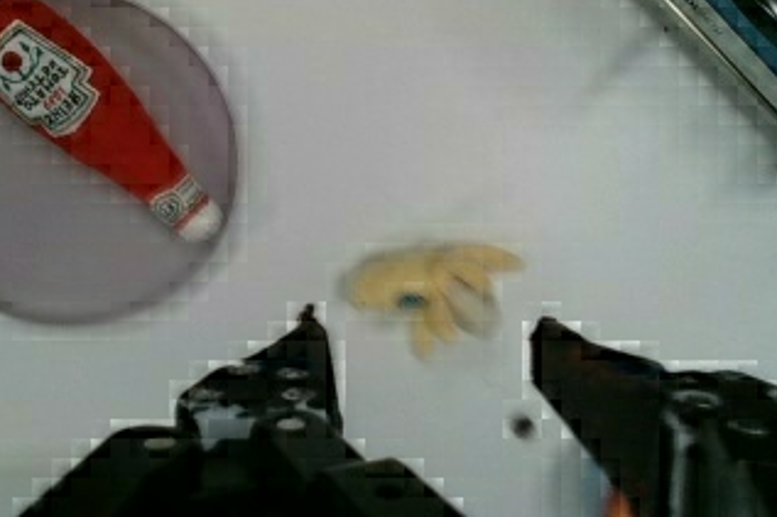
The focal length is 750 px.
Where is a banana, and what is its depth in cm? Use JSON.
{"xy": [432, 283], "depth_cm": 55.1}
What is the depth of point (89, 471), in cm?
9.5
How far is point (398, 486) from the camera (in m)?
0.084
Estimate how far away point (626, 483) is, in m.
0.143
